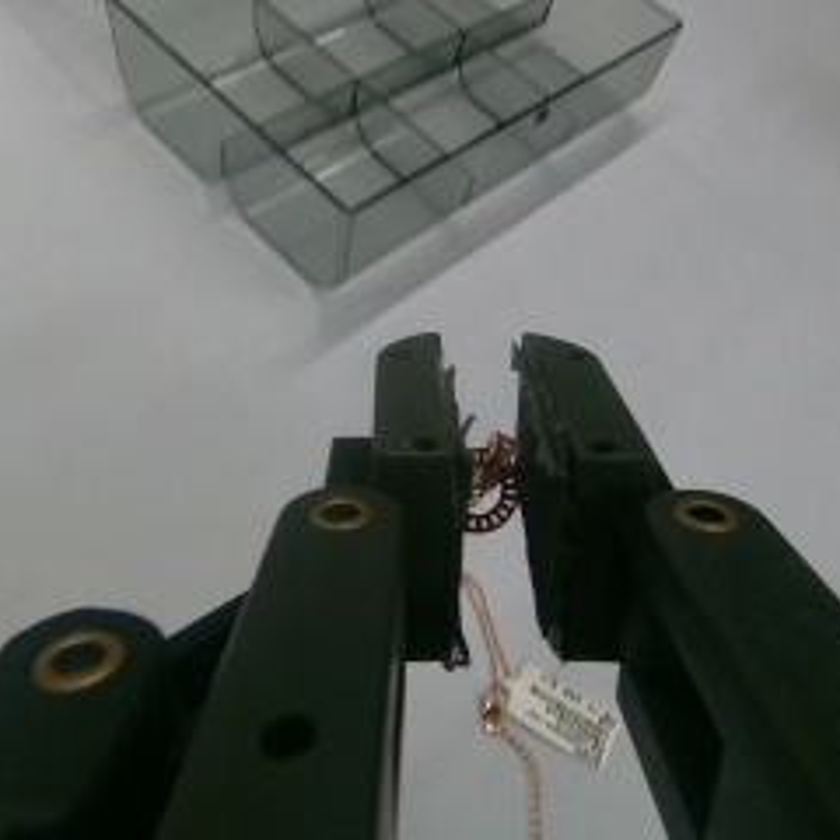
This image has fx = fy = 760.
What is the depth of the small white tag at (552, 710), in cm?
19.8
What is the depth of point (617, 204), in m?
0.312
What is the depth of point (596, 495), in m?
0.084
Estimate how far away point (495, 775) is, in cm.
19.2
